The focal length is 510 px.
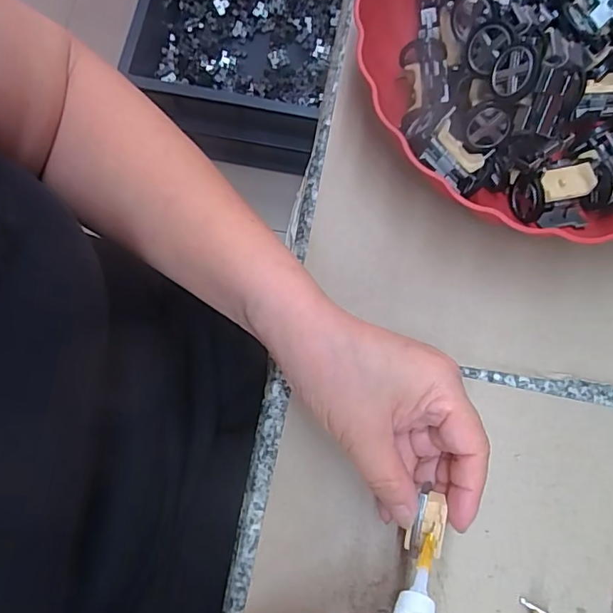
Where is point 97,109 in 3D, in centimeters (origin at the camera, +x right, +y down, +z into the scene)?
(-11.2, -10.5, 28.2)

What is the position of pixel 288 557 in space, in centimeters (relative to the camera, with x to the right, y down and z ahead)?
(-0.9, 13.6, 26.8)

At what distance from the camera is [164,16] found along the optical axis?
109.2 cm

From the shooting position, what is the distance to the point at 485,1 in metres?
0.28

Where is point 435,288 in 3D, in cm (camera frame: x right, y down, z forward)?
(7.8, -1.0, 30.2)

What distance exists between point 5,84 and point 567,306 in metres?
0.32

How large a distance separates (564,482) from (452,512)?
0.282 feet

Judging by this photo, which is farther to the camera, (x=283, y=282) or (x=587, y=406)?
(x=587, y=406)

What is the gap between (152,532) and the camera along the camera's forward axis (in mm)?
326

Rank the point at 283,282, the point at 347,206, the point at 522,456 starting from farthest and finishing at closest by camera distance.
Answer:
the point at 347,206 > the point at 522,456 > the point at 283,282

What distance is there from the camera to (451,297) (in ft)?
0.98

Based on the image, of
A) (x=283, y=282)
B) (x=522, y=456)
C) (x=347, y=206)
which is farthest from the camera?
(x=347, y=206)

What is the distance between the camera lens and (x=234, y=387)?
0.40 meters

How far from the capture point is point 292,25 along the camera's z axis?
1084 millimetres

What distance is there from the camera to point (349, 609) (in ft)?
0.86

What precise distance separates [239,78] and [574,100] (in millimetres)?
906

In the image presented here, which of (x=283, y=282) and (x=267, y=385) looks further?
(x=267, y=385)

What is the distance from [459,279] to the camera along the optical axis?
30.3cm

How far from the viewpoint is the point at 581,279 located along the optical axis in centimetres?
30.2

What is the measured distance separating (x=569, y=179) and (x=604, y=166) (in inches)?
0.80

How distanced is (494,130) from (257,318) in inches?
6.52

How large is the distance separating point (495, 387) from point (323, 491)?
115mm

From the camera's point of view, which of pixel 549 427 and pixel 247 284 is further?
pixel 549 427
